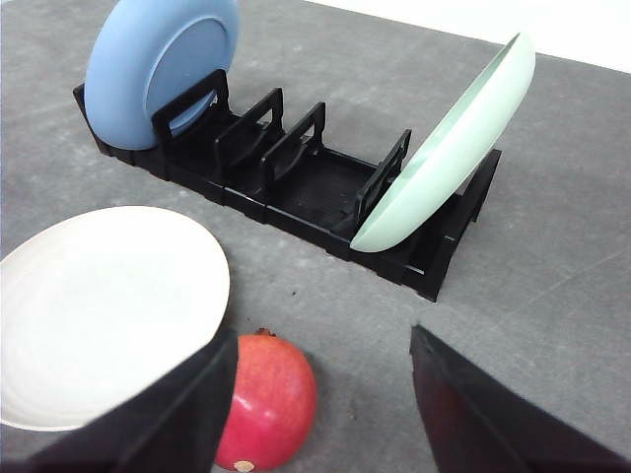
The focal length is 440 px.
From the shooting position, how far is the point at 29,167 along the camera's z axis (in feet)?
1.58

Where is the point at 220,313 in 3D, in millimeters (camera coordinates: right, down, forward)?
(-79, 60, 341)

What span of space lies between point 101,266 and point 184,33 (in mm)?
214

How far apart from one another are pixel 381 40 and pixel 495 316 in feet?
1.56

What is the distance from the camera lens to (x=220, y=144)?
39.6 cm

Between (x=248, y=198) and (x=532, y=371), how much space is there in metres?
0.28

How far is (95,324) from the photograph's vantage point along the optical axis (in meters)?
0.36

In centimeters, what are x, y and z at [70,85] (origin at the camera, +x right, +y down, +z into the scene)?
(-33.3, -19.8, 58.9)

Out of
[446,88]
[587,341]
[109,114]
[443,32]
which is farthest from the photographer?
[443,32]

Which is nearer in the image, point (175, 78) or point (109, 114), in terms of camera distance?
point (109, 114)

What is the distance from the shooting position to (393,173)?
0.40m

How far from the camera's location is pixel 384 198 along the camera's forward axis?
31.6 centimetres

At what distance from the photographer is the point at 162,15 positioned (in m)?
0.35

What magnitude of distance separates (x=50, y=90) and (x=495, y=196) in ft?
1.85

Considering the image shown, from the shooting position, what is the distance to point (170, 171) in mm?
460

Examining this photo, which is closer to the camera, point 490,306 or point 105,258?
point 490,306

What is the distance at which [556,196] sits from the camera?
452mm

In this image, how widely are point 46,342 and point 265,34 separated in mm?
528

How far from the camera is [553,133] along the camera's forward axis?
520mm

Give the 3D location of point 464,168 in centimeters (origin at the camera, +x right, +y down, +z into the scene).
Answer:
(8.4, -4.0, 26.7)

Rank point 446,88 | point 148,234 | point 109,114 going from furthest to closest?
point 446,88, point 148,234, point 109,114

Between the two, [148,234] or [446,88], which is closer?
[148,234]

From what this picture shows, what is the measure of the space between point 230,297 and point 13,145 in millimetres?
340
